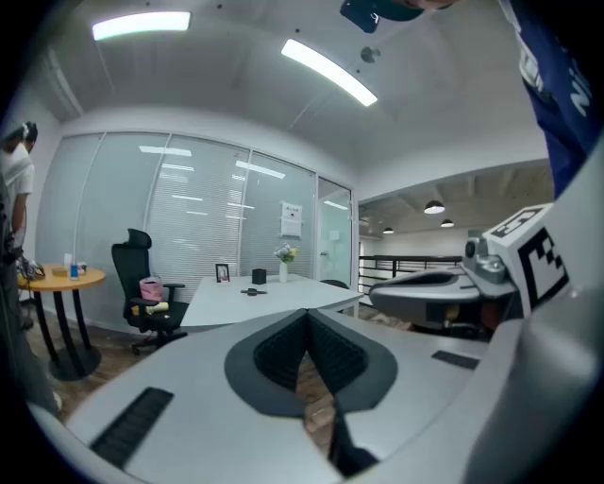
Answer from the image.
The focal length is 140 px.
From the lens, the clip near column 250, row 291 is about 0.820 meters away.
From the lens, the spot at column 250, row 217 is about 1.678 meters away.
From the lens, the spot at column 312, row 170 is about 2.198 meters away.
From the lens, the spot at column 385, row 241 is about 4.330 meters away.
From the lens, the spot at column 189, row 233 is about 1.299 meters away.
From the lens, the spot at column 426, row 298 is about 0.089 meters away.
